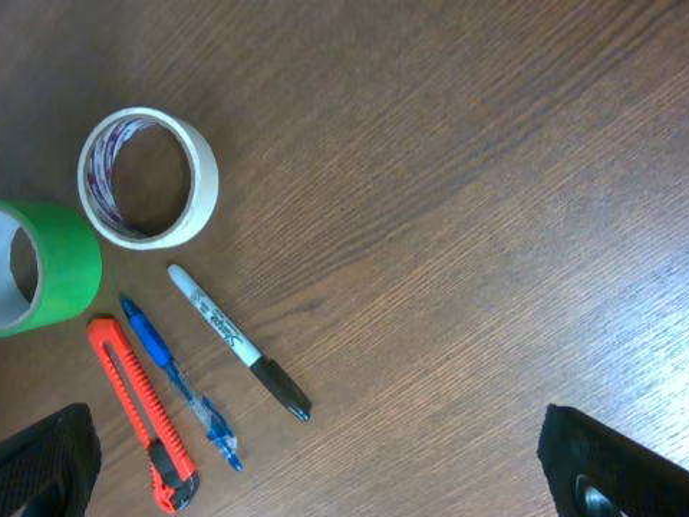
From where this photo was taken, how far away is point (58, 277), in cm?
About 29.1 centimeters
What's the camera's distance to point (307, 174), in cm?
About 29.5 centimeters
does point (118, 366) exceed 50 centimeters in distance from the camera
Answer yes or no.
No
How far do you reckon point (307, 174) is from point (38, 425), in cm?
About 23.5 centimeters
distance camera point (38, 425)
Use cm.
About 7.7 centimeters
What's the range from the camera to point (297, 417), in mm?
About 308 millimeters
